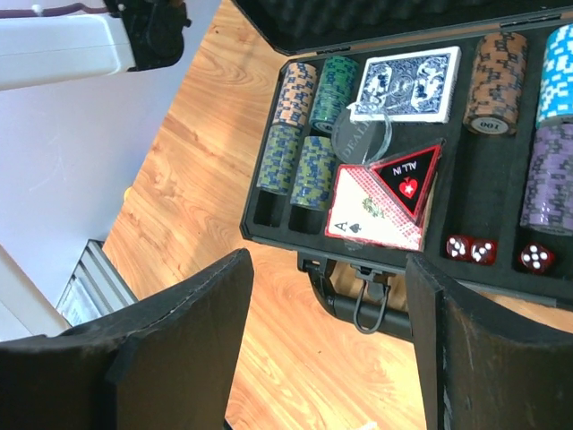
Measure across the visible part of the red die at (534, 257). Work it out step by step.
Physical size ~ 1.9 cm
Opposite edges: (525, 249), (548, 268)
Size in the image = sqrt((548 - 525)**2 + (268 - 249)**2) = 30 px
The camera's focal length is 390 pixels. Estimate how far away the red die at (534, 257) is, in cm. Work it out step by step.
Depth = focal length * physical size / size in the image = 390 * 1.9 / 30 = 24.7 cm
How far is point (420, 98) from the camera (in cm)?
32.1
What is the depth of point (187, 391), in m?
0.089
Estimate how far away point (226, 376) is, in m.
0.118
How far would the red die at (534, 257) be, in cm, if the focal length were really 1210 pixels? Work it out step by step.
Depth = focal length * physical size / size in the image = 1210 * 1.9 / 30 = 76.6 cm
